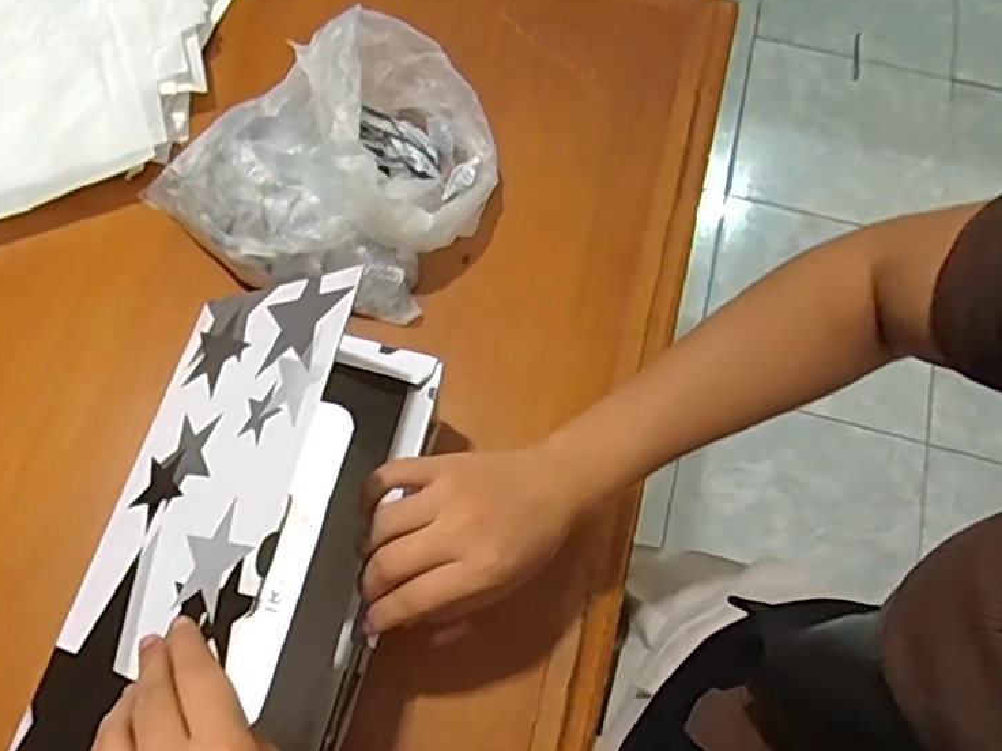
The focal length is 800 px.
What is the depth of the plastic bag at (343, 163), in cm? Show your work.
Opposite edges: (438, 43), (239, 279)
Physical size ≈ 22.0 cm
Apparent size = √((438 - 239)² + (279 - 43)²) = 309 px
Depth = focal length · physical size / apparent size = 800 · 22.0 / 309 = 57.0 cm
